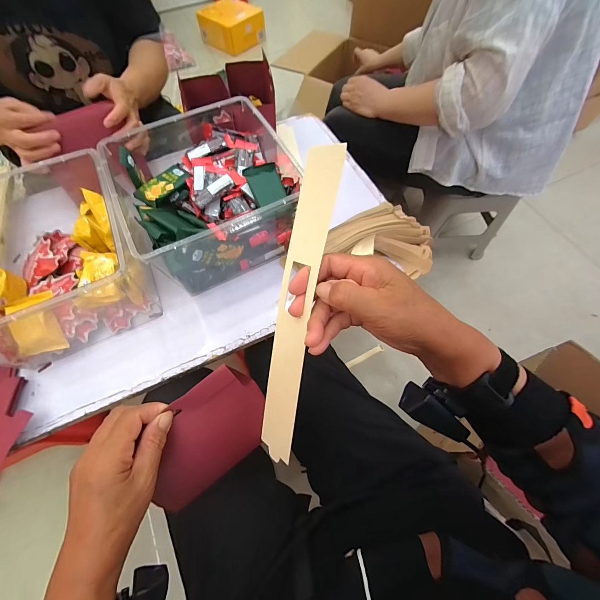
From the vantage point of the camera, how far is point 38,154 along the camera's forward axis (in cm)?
48.1

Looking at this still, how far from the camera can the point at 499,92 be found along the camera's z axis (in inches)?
19.33

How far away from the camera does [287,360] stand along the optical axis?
11.79 inches

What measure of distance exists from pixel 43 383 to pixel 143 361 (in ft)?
0.486

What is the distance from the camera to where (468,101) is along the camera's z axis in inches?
20.51

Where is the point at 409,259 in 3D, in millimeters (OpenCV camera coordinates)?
(190, -71, 489)

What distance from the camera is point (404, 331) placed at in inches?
9.19

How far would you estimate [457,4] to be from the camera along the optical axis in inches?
20.05

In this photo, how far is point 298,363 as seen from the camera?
28.8cm

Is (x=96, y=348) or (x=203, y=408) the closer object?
(x=203, y=408)

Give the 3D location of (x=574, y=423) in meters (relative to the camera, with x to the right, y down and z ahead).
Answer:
(0.234, 0.105, 0.240)

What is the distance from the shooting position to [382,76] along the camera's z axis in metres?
1.101

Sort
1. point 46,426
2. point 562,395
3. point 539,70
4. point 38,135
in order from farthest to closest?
point 539,70 → point 38,135 → point 46,426 → point 562,395

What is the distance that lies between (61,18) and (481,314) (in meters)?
1.330

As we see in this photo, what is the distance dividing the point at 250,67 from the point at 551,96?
60.4 centimetres

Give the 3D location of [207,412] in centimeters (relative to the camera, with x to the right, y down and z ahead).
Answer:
(-10.5, 12.7, 31.9)

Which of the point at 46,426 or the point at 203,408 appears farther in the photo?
the point at 46,426

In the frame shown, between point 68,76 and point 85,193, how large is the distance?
0.401 metres

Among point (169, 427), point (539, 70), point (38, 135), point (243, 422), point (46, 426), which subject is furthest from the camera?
point (539, 70)

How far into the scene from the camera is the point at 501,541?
32.4 cm

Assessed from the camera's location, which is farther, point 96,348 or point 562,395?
point 96,348

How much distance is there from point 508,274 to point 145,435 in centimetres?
124.5

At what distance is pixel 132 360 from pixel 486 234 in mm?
1096
